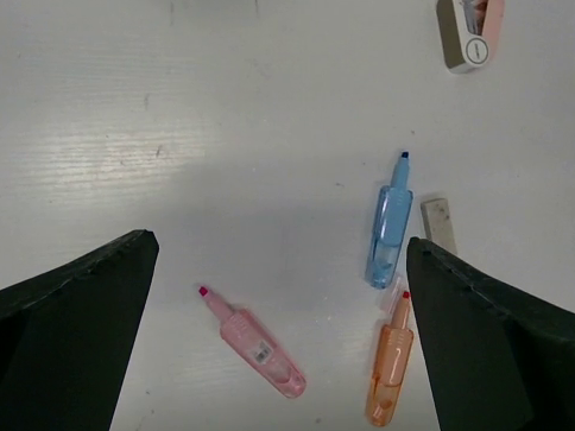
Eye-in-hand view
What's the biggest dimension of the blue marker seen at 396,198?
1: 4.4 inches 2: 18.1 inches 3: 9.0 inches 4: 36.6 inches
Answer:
1
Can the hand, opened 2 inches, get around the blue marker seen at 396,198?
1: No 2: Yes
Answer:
2
